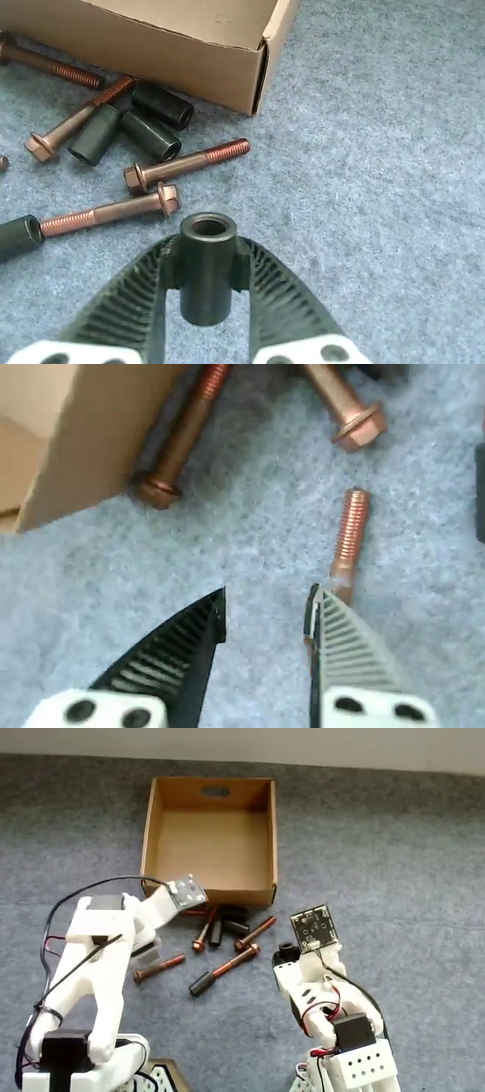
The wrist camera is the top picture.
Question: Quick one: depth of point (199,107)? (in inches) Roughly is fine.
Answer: about 9 inches

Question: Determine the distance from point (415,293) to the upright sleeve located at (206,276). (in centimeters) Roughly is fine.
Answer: about 14 centimeters

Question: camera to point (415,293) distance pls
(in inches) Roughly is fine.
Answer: about 7 inches

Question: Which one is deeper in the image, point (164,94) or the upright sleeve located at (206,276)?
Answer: point (164,94)

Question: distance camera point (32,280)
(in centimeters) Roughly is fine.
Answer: about 18 centimeters

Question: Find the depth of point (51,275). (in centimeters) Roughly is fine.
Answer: about 18 centimeters

